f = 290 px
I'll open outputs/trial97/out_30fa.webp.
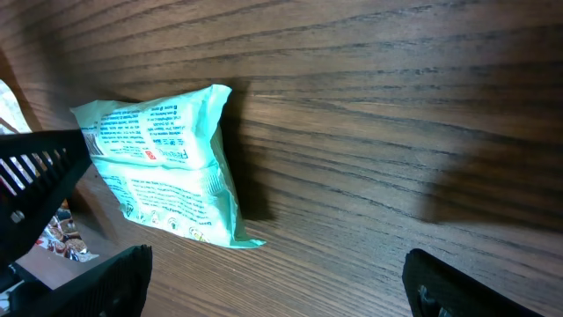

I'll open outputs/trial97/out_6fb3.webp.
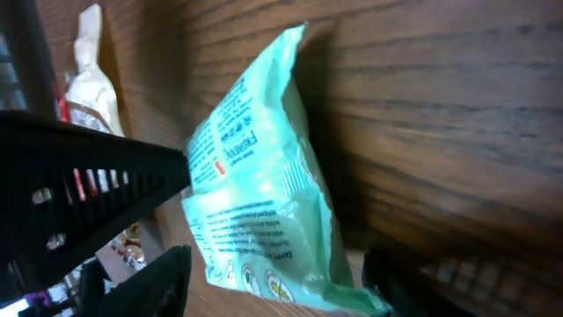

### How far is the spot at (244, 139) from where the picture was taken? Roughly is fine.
That's 9 cm.

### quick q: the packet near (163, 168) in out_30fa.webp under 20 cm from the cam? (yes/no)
yes

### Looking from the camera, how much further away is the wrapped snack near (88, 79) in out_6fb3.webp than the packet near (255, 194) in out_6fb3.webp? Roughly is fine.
The wrapped snack near (88, 79) in out_6fb3.webp sits 13 cm further back.

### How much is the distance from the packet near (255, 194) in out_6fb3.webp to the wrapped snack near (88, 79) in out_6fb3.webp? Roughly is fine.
Roughly 21 cm in a straight line.

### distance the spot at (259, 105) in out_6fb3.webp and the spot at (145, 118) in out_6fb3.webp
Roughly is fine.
Around 16 cm, point to point.

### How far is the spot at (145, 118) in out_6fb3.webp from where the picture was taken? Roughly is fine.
Looks like 21 cm.

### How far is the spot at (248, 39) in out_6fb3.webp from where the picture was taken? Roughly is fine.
That's 11 cm.

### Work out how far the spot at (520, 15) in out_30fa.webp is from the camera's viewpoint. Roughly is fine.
Roughly 7 cm from the viewpoint.

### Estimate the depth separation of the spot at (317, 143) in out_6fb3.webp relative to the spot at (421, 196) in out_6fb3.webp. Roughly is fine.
2 cm more distance.

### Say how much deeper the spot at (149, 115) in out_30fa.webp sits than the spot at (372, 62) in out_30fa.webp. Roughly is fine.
3 cm.

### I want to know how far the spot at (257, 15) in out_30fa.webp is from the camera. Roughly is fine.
10 cm from the camera.

